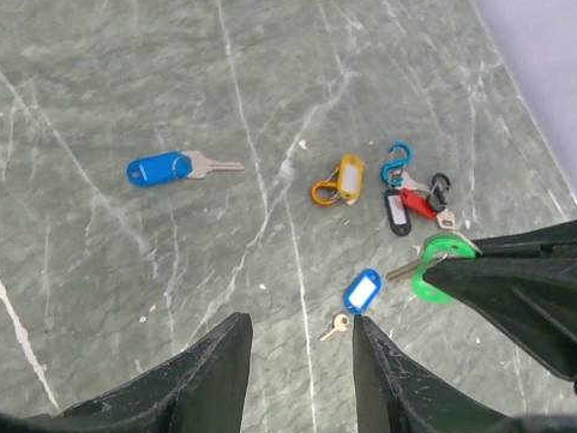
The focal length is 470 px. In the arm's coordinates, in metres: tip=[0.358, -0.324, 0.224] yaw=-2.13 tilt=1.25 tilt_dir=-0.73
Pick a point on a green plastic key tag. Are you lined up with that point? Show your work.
Green plastic key tag: at (431, 294)
Where the gripper would land, going straight down: (187, 384)
Gap right in the image ≈ 0.079 m
Gap up in the image ≈ 0.033 m
Image right, in the arm's axes = (cos(yaw), sin(yaw)) = (cos(-2.13), sin(-2.13)) = (-0.531, -0.848)
Image up, in the arm's axes = (-sin(yaw), cos(yaw)) = (0.848, -0.531)
Move = gap right × image right + gap up × image up = 0.079 × (-0.531, -0.848) + 0.033 × (0.848, -0.531) = (-0.014, -0.085) m
Target = tip + move = (0.358, -0.324) + (-0.014, -0.085) = (0.344, -0.409) m
Distance to move = √((-0.014)² + (-0.085)²) = 0.086 m
Lined up (within 0.02 m)? 0.086 ≥ 0.02, so no
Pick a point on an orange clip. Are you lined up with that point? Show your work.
Orange clip: at (322, 200)
Where the gripper would land, going straight down: (187, 384)
Gap right in the image ≈ 0.099 m
Gap up in the image ≈ 0.162 m
Image right, in the arm's axes = (cos(yaw), sin(yaw)) = (cos(-2.13), sin(-2.13)) = (-0.531, -0.848)
Image up, in the arm's axes = (-sin(yaw), cos(yaw)) = (0.848, -0.531)
Move = gap right × image right + gap up × image up = 0.099 × (-0.531, -0.848) + 0.162 × (0.848, -0.531) = (0.085, -0.170) m
Target = tip + move = (0.358, -0.324) + (0.085, -0.170) = (0.443, -0.494) m
Distance to move = √(0.085² + (-0.170)²) = 0.190 m
Lined up (within 0.02 m)? 0.190 ≥ 0.02, so no
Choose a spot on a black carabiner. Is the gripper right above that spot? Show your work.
Black carabiner: at (439, 191)
Where the gripper would land, going straight down: (187, 384)
Gap right in the image ≈ 0.230 m
Gap up in the image ≈ 0.203 m
Image right, in the arm's axes = (cos(yaw), sin(yaw)) = (cos(-2.13), sin(-2.13)) = (-0.531, -0.848)
Image up, in the arm's axes = (-sin(yaw), cos(yaw)) = (0.848, -0.531)
Move = gap right × image right + gap up × image up = 0.230 × (-0.531, -0.848) + 0.203 × (0.848, -0.531) = (0.050, -0.303) m
Target = tip + move = (0.358, -0.324) + (0.050, -0.303) = (0.408, -0.627) m
Distance to move = √(0.050² + (-0.303)²) = 0.307 m
Lined up (within 0.02 m)? 0.307 ≥ 0.02, so no
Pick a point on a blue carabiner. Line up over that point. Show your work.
Blue carabiner: at (396, 162)
Where the gripper would land, going straight down: (187, 384)
Gap right in the image ≈ 0.178 m
Gap up in the image ≈ 0.222 m
Image right, in the arm's axes = (cos(yaw), sin(yaw)) = (cos(-2.13), sin(-2.13)) = (-0.531, -0.848)
Image up, in the arm's axes = (-sin(yaw), cos(yaw)) = (0.848, -0.531)
Move = gap right × image right + gap up × image up = 0.178 × (-0.531, -0.848) + 0.222 × (0.848, -0.531) = (0.094, -0.269) m
Target = tip + move = (0.358, -0.324) + (0.094, -0.269) = (0.452, -0.593) m
Distance to move = √(0.094² + (-0.269)²) = 0.285 m
Lined up before the move (within 0.02 m)? 0.285 ≥ 0.02, so no
